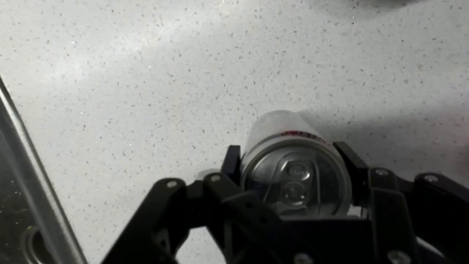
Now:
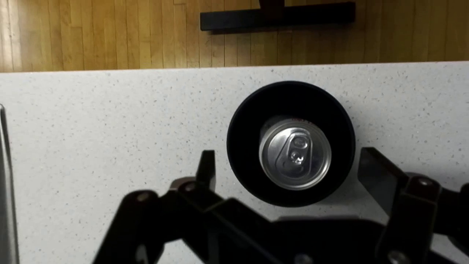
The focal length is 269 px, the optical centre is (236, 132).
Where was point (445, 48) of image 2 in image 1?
out of view
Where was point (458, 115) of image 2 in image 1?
out of view
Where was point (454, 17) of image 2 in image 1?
out of view
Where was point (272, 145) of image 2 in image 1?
moved
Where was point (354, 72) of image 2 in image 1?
out of view
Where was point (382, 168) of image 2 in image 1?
on the gripper
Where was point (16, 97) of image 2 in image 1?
[4, 24]
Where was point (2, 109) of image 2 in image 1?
out of view
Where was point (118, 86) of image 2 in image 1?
out of view
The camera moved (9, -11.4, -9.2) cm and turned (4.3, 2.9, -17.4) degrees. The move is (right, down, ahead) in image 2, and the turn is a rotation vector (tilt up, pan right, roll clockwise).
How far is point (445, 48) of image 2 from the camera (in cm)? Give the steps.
Match in image 1: out of view, so can't triangulate
Depth by eye ~ 102.7 cm
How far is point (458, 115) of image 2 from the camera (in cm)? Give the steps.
Match in image 1: out of view, so can't triangulate
Depth by eye ~ 29.0 cm
